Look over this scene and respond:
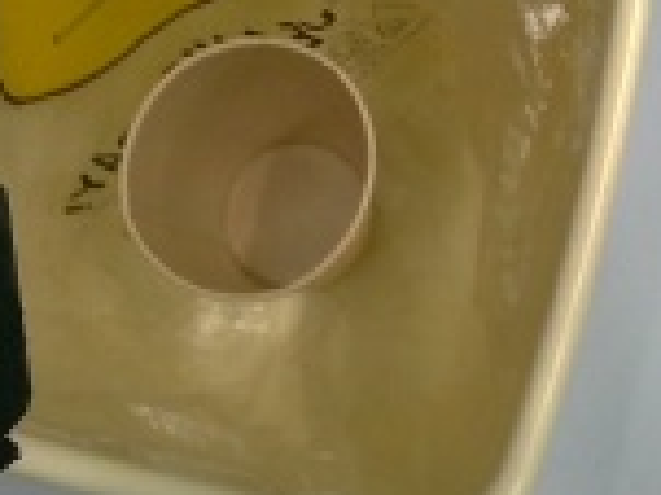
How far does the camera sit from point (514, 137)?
0.797 ft

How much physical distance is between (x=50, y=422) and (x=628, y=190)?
8.87 inches

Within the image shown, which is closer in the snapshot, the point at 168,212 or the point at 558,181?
the point at 558,181

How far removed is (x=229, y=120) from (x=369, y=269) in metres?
0.08

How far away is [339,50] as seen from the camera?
0.30 m

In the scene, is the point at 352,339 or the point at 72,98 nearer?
the point at 72,98

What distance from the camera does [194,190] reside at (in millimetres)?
317

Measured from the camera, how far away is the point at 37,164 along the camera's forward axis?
28.3cm

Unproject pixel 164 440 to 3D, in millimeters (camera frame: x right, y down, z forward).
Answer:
(-40, 46, 235)

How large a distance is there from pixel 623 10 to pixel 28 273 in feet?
0.64

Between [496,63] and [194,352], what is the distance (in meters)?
0.16

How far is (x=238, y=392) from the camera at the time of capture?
0.34 meters

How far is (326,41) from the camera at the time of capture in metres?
0.29

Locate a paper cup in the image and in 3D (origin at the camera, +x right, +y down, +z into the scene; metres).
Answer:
(247,168), at (-0.029, -0.029, 0.344)

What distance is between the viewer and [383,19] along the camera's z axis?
0.29 metres

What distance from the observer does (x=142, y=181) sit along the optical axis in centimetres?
27.8

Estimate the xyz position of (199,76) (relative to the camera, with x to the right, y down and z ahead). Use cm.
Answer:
(-3.8, -5.0, 27.6)

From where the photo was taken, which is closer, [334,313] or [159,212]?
[159,212]
